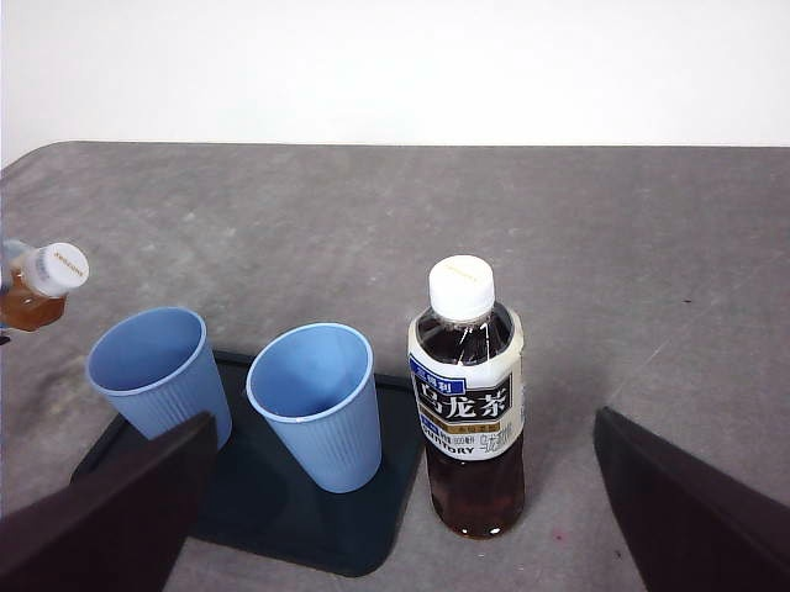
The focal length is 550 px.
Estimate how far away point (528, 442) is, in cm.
42.7
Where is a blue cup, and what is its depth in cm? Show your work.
Position in the image: (311, 387)
Edge pixels: (280, 336), (380, 460)
Size in pixels = √((380 − 280)² + (460 − 336)²) = 159 px
Actual size ≈ 11.7 cm
Distance = focal length × actual size / size in pixels = 550 × 11.7 / 159 = 40.5 cm
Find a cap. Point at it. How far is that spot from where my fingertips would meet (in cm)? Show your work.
Where the fingertips would meet: at (409, 427), depth ≈ 12.3 cm
Cap: at (462, 278), depth ≈ 26.3 cm
Forward = object depth − fingertip depth = 26.3 − 12.3 = 14.0 cm
Right of the fingertips ≈ 2.6 cm
Down from the fingertips ≈ -3.7 cm
Total distance = √(forward² + right² + down²) = √(14.0² + 2.6² + (-3.7)²) = 14.7 cm
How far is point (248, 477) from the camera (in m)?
0.43
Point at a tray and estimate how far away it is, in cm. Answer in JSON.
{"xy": [264, 508], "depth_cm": 40.7}
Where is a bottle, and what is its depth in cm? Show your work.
Position in the image: (467, 338)
Edge pixels: (416, 397), (522, 395)
Size in pixels = √((522 − 416)² + (397 − 395)²) = 106 px
Actual size ≈ 5.6 cm
Distance = focal length × actual size / size in pixels = 550 × 5.6 / 106 = 29.1 cm
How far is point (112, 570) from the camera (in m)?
0.09
